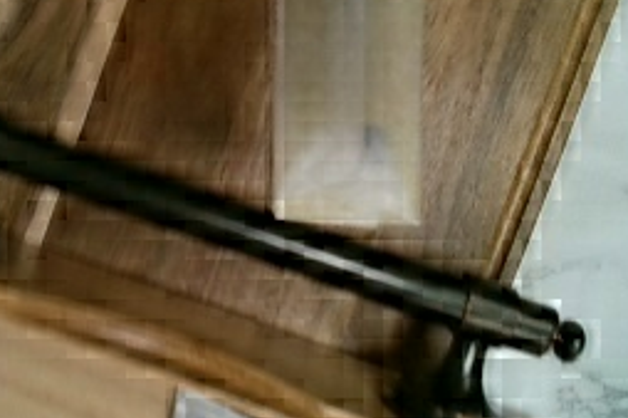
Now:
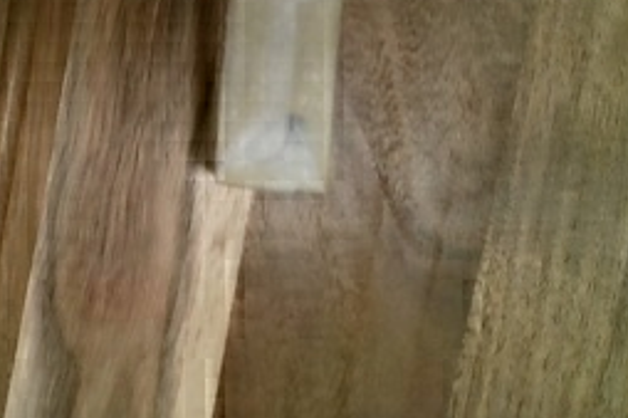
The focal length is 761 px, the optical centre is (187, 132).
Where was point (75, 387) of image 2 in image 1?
out of view
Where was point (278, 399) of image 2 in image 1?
[159, 25]
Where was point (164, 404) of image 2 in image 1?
[89, 17]
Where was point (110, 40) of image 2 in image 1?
out of view
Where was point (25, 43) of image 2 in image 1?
out of view
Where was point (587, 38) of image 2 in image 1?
out of view
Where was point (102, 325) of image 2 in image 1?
out of view
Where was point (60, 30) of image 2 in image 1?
out of view
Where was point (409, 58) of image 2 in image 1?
out of view
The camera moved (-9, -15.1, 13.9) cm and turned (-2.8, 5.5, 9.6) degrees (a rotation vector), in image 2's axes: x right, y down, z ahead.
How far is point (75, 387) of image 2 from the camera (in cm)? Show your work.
Match in image 1: out of view, so can't triangulate
Estimated depth ≈ 24.0 cm
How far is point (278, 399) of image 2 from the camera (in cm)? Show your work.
Match in image 1: (159, 25)
Lens distortion: small
Corrected for the turn = (159, 25) rotated by (2.8, -5.5, -9.6) degrees = (64, -2)
Shift in y = -2 - 399 = -401 px
Pixels from centre = -2 - 132 = -134 px
Depth = (focal length * move down - pixels from centre * move ahead) / shift = (761 * (-15.1) - (-134) * 13.9) / (-401) = (-11491.1 - (-1862.6)) / (-401) = -9628.5 / (-401) = 24.0 cm
